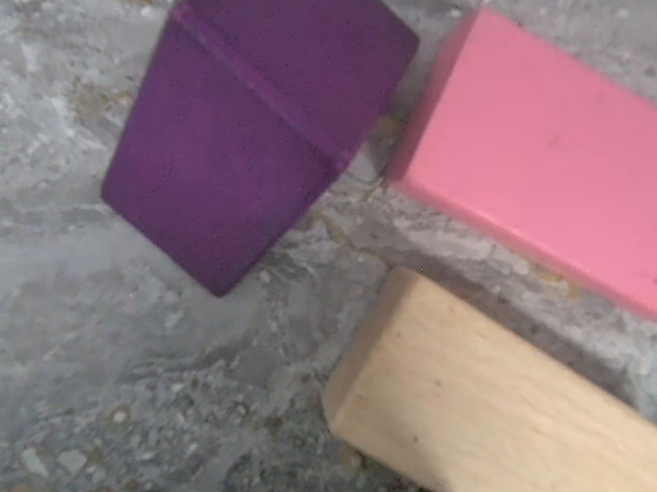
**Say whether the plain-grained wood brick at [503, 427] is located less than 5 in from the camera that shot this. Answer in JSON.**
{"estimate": true}

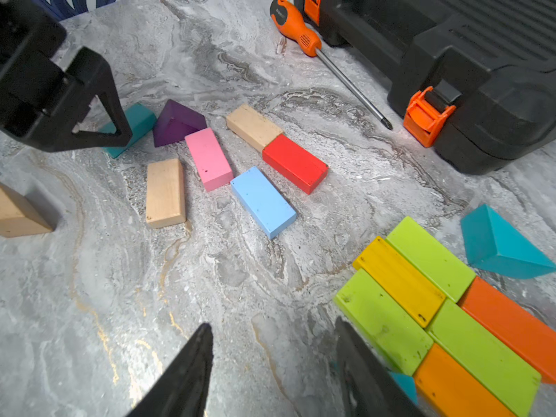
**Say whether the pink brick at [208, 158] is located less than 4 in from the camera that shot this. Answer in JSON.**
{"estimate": false}

